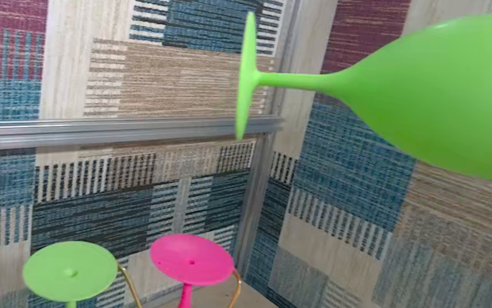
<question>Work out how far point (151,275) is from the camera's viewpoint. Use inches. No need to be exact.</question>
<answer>Maybe 32 inches.</answer>
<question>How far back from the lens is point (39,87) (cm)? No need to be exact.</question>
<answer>48 centimeters from the camera.</answer>
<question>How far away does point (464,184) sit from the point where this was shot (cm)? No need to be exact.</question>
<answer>75 centimeters from the camera.</answer>
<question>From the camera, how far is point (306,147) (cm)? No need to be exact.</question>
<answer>Roughly 91 centimeters from the viewpoint.</answer>
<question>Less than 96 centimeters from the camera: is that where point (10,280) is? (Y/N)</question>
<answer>Y</answer>
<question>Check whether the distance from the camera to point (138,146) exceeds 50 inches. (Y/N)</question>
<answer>N</answer>
